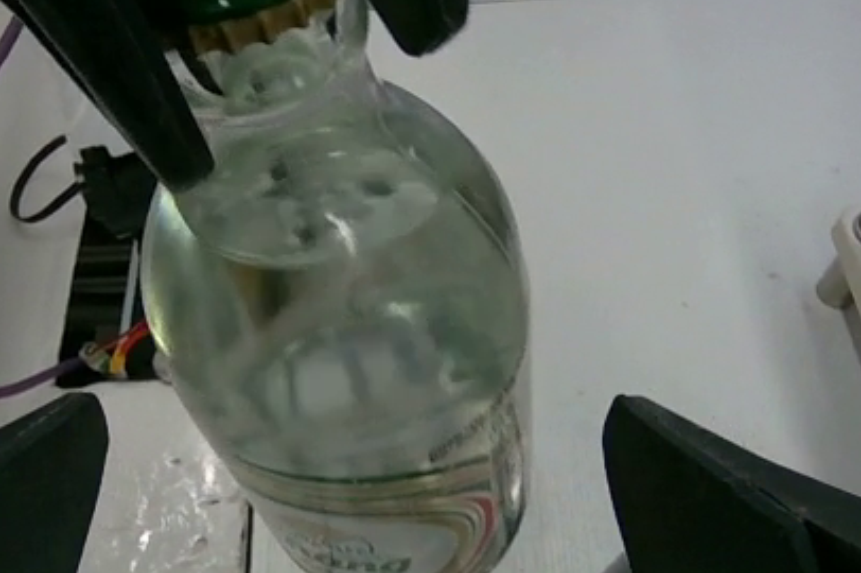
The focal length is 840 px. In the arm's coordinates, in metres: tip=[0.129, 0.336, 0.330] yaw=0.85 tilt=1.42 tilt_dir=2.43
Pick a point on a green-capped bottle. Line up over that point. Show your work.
Green-capped bottle: pixel (338, 291)
Going straight down, the gripper lands at: (351, 411)
Gap right in the image ≈ 0.002 m
Gap up in the image ≈ -0.005 m (measured parallel to the ground, though from here the point appears above the landing spot)
Image right, in the arm's axes = (cos(yaw), sin(yaw)) = (cos(0.85), sin(0.85)) = (0.660, 0.751)
Image up, in the arm's axes = (-sin(yaw), cos(yaw)) = (-0.751, 0.660)
Move = gap right × image right + gap up × image up = 0.002 × (0.660, 0.751) + (-0.005) × (-0.751, 0.660) = (0.005, -0.002) m
Target = tip + move = (0.129, 0.336) + (0.005, -0.002) = (0.134, 0.334) m
Distance to move = √(0.005² + (-0.002)²) = 0.005 m
Lined up already (within 0.02 m)? 0.005 < 0.02, so yes
